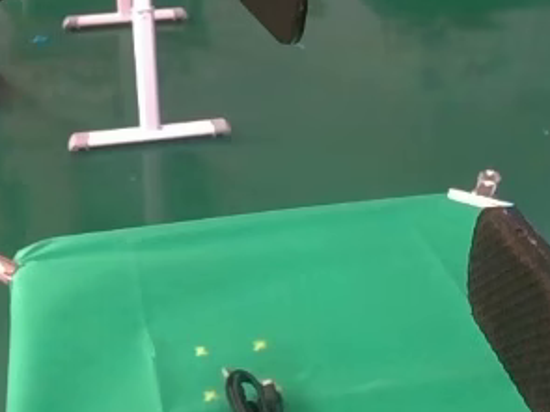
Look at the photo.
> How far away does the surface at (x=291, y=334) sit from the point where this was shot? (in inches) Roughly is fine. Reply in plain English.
By my estimate, the surface at (x=291, y=334) is 33 in from the camera.
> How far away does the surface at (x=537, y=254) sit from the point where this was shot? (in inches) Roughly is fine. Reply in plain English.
By my estimate, the surface at (x=537, y=254) is 5 in from the camera.
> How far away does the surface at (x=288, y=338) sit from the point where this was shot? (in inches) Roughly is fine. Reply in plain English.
By my estimate, the surface at (x=288, y=338) is 33 in from the camera.
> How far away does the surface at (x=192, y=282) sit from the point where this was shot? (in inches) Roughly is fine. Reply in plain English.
By my estimate, the surface at (x=192, y=282) is 35 in from the camera.
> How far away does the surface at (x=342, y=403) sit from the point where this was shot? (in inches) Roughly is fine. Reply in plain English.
By my estimate, the surface at (x=342, y=403) is 30 in from the camera.
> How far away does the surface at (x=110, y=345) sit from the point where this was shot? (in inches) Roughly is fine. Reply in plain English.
By my estimate, the surface at (x=110, y=345) is 32 in from the camera.
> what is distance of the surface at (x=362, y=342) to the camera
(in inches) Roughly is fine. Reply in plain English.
From the viewpoint of this photo, the surface at (x=362, y=342) is 33 in away.
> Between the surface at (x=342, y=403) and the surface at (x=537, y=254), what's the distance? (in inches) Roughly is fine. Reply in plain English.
A string stretched from the surface at (x=342, y=403) to the surface at (x=537, y=254) would measure 26 in.
